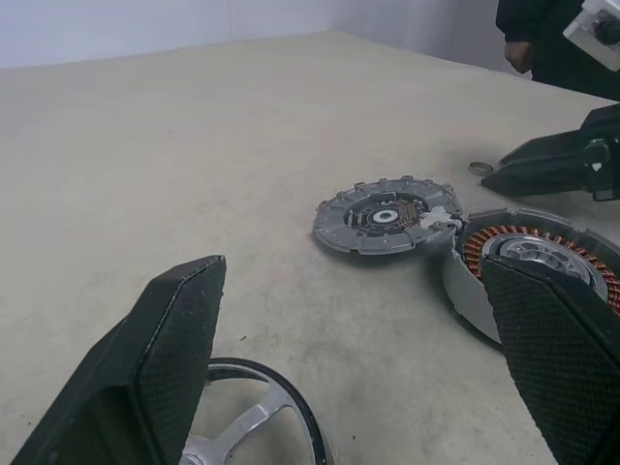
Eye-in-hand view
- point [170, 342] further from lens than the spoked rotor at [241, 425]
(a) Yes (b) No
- (b)
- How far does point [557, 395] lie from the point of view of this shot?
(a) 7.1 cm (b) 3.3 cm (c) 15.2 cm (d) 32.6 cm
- (a)
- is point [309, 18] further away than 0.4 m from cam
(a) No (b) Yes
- (b)
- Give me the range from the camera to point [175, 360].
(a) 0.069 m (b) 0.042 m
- (a)
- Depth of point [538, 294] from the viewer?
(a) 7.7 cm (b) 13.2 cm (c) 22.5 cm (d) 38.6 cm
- (a)
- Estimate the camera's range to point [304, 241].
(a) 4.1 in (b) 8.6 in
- (b)
